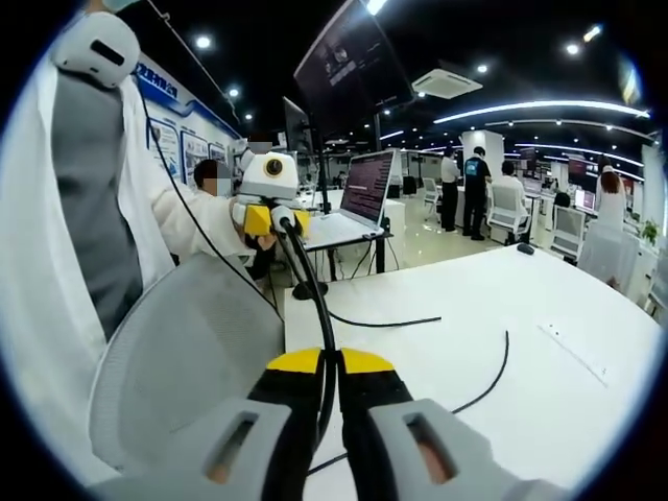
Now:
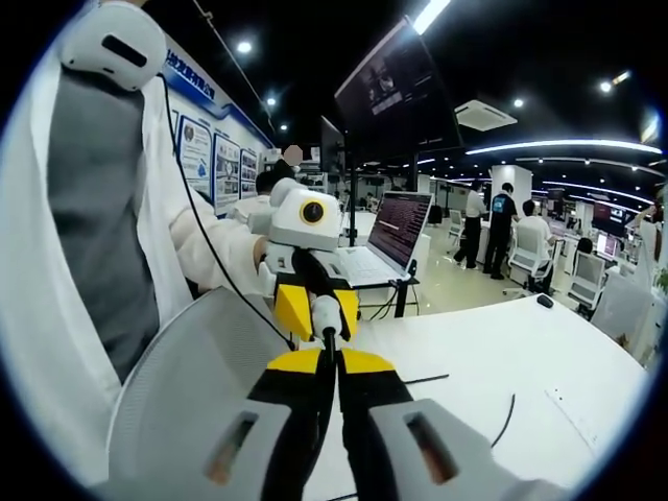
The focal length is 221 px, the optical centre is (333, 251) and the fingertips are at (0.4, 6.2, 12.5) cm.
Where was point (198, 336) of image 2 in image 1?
[181, 299]
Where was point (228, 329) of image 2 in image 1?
[210, 293]
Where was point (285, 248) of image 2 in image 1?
[252, 198]
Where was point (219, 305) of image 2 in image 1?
[201, 270]
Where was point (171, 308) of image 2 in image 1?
[154, 273]
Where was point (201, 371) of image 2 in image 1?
[186, 332]
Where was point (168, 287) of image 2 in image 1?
[151, 255]
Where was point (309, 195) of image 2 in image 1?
[270, 155]
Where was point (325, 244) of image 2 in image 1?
[288, 194]
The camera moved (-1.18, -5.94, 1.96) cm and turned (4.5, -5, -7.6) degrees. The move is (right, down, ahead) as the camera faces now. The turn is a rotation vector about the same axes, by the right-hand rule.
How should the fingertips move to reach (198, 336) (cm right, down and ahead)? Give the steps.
Match in image 1: (181, 299)
Lens distortion: too large to triangulate
Depth ≈ 24.6 cm
Right of the camera ≈ -18.6 cm
Down from the camera ≈ 11.7 cm
Offset = (right, down, depth) - fingertips = (-18.6, 11.7, 24.6) - (0.4, 6.2, 12.5) = (-19.0, 5.5, 12.1) cm
Between the fingers? no
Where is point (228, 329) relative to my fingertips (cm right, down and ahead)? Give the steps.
Match in image 1: (210, 293)
Lens distortion: too large to triangulate
Depth ≈ 31.0 cm
Right of the camera ≈ -17.0 cm
Down from the camera ≈ 12.5 cm
Offset = (right, down, depth) - fingertips = (-17.0, 12.5, 31.0) - (0.4, 6.2, 12.5) = (-17.4, 6.3, 18.5) cm
Between the fingers? no
